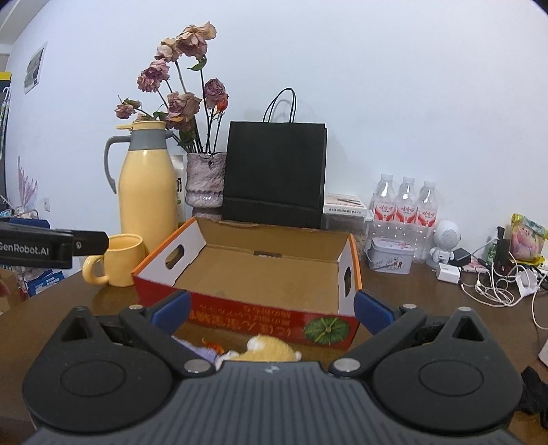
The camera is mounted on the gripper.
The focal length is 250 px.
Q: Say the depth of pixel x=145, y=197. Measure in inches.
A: 18.7 in.
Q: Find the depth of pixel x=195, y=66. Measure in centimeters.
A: 44.5 cm.
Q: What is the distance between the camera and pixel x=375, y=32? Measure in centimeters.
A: 52.1 cm.
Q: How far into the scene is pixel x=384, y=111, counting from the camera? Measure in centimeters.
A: 58.9 cm.
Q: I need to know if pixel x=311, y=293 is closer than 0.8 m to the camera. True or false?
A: True.
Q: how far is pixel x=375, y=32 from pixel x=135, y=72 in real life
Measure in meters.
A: 0.859 m.
